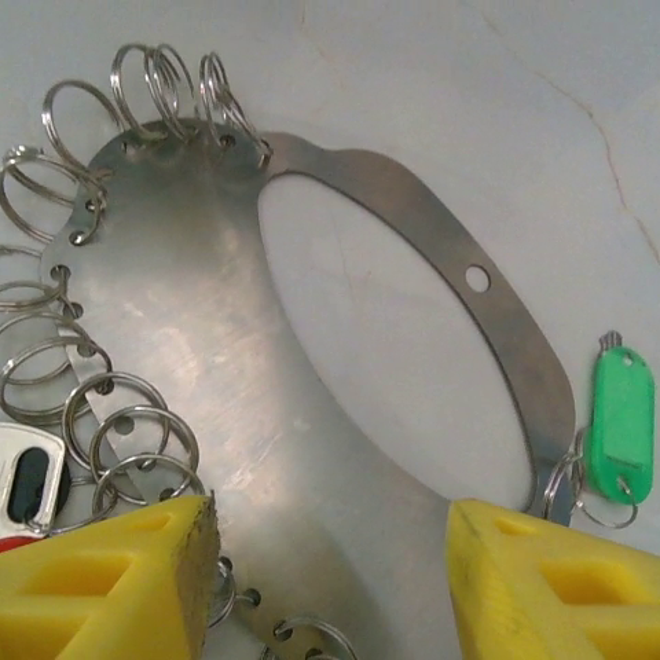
**From the wrist camera's view, if the gripper slides right, is it moving away from or toward the green tag at <619, 443>?**
toward

**To centre the green tag at <619, 443> in view, should the wrist camera pan right or left?**
right

